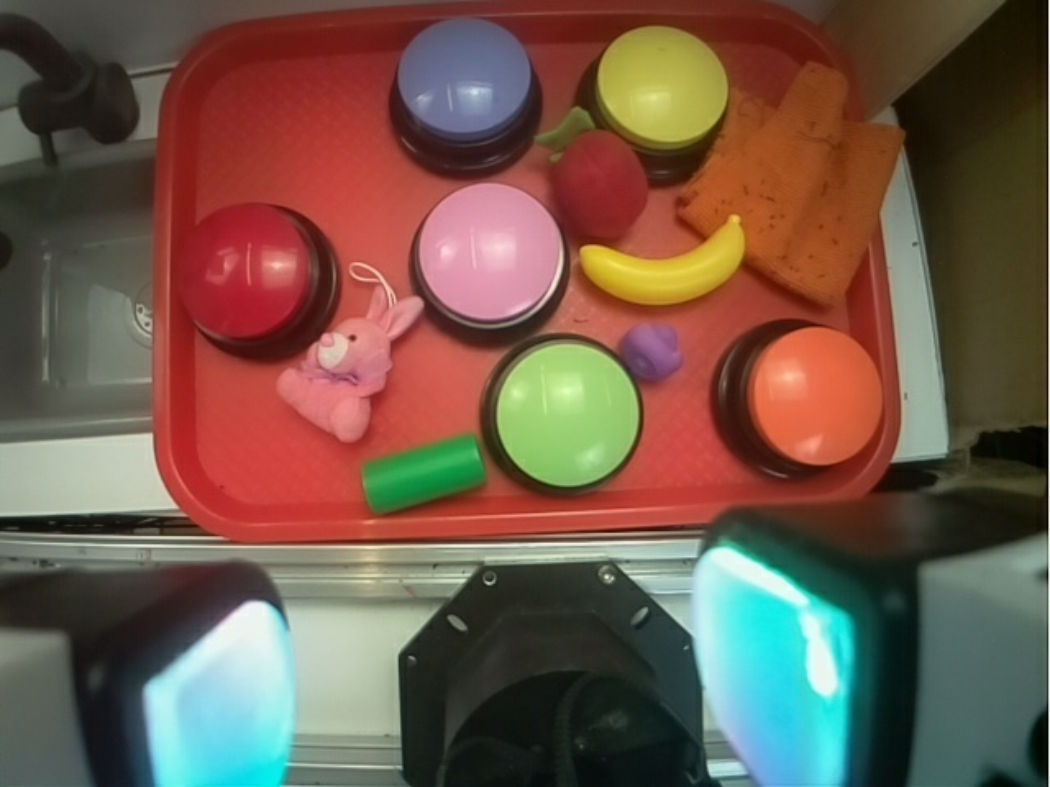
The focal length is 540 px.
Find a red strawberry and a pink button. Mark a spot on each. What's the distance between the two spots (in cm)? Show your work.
Red strawberry: pixel (596, 184), depth: about 27.1 cm
Pink button: pixel (488, 256), depth: about 27.3 cm
Gap across the image: about 6.6 cm
Depth gap = 27.3 - 27.1 = 0.2 cm
Straight-line distance = sqrt(gap across the image^2 + depth gap^2) = sqrt(6.6^2 + 0.2^2) = 6.6 cm
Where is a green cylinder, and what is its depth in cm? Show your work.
Position in the image: (425, 474)
Edges: (365, 491), (483, 457)
Apparent span = sqrt((483 - 365)^2 + (491 - 457)^2) = 123 px
Actual span: about 6.2 cm
Depth = focal length * actual span / apparent span = 540 * 6.2 / 123 = 27.2 cm
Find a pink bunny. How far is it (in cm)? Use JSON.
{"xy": [340, 369], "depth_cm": 27.1}
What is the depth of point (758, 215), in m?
0.295
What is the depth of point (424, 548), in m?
0.290
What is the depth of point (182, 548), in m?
0.290
